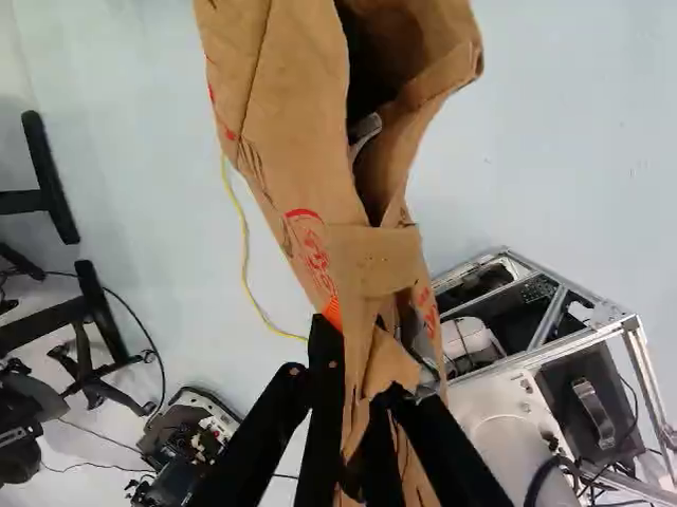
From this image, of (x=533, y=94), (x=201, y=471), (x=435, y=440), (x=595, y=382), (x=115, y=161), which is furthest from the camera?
(x=201, y=471)

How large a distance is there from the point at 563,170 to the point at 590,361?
656mm

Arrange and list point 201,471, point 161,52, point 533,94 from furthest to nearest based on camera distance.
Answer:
point 201,471 > point 161,52 > point 533,94

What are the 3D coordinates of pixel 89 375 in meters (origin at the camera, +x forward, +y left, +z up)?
(1.238, 1.318, -0.560)

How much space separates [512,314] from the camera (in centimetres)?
63.3

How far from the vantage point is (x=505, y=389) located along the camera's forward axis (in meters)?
0.444

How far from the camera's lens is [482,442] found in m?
0.430

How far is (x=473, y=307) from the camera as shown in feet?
2.176

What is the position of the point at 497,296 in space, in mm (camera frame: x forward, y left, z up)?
(644, -380, -80)

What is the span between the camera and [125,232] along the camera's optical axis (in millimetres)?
1146

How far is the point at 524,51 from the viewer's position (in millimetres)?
736

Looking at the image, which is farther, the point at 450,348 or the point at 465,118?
the point at 465,118

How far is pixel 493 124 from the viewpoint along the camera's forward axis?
2.650ft

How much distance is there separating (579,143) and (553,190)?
15.5cm

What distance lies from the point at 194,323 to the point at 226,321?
184 millimetres

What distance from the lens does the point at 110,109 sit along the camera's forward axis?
98.5 centimetres

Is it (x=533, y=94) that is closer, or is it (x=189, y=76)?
(x=533, y=94)

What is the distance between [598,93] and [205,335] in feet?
5.820

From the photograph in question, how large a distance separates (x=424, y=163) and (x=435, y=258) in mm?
347

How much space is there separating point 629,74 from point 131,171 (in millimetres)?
1801

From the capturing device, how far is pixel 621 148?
76.8cm

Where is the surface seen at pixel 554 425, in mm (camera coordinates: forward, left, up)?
(448, -372, -290)
